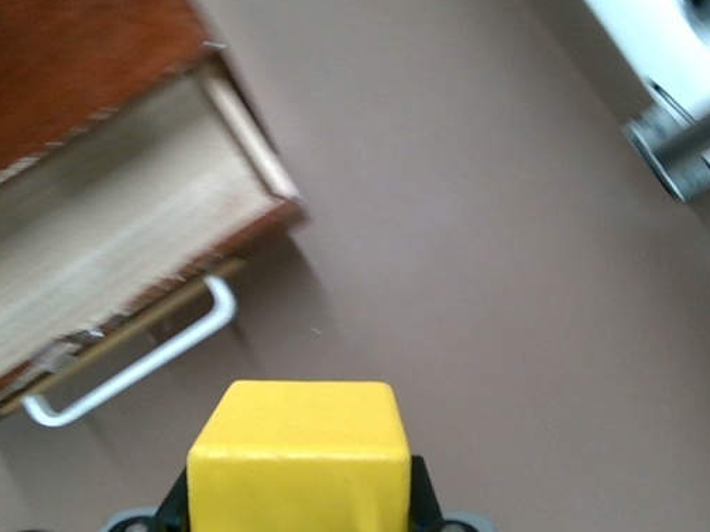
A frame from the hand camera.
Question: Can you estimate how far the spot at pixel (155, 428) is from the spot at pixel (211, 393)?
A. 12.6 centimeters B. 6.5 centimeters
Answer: B. 6.5 centimeters

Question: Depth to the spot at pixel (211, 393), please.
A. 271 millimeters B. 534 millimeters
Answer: B. 534 millimeters

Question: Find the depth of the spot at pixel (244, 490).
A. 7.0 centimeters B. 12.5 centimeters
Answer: B. 12.5 centimeters

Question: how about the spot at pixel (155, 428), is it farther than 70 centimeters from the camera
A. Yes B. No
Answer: B. No

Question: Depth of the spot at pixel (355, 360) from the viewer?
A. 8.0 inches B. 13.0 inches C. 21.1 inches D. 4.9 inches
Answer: C. 21.1 inches

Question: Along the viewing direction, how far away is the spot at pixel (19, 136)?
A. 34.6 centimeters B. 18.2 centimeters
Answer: A. 34.6 centimeters

